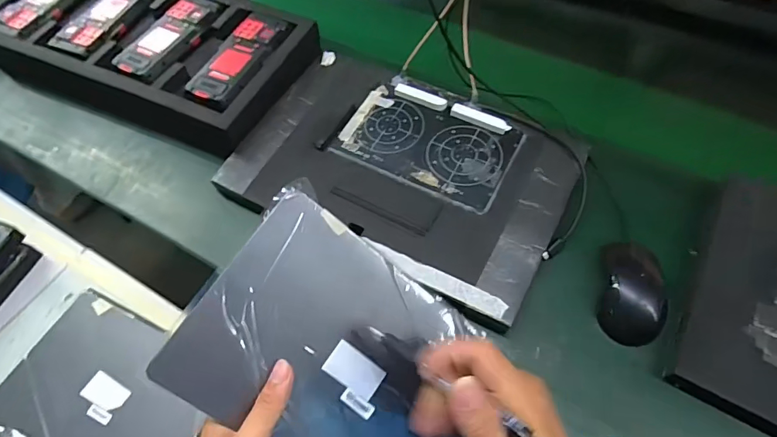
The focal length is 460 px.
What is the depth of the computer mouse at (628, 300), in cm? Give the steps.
Edges: (632, 242), (632, 346)
True span ≈ 11.1 cm
Span in pixels = 346 - 242 = 104 px
Depth = focal length × true span / span in pixels = 460 × 11.1 / 104 = 49.1 cm
